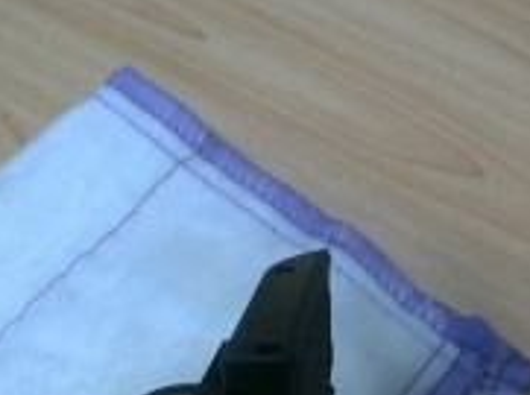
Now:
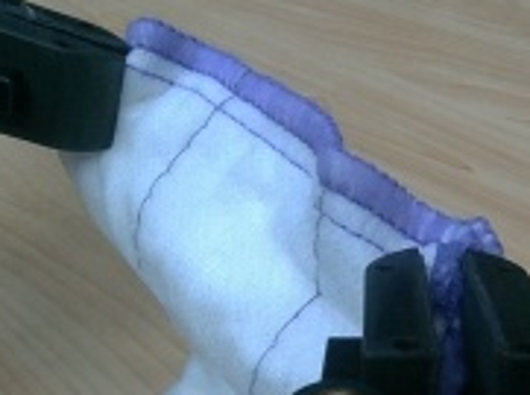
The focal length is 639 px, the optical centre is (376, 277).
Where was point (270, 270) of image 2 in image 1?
moved
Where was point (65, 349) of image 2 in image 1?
out of view
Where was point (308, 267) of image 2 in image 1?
moved
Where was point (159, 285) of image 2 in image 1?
moved
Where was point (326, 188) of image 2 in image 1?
moved
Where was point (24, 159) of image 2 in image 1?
out of view
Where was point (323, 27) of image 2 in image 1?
out of view
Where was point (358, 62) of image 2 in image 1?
out of view
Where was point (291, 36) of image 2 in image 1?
out of view
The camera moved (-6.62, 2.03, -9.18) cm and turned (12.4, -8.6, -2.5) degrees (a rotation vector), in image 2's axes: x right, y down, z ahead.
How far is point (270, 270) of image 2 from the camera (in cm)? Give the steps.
In image 1: it moved, so can't triangulate
Depth ≈ 10.2 cm
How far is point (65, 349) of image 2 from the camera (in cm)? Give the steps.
In image 1: out of view, so can't triangulate
Depth ≈ 25.1 cm
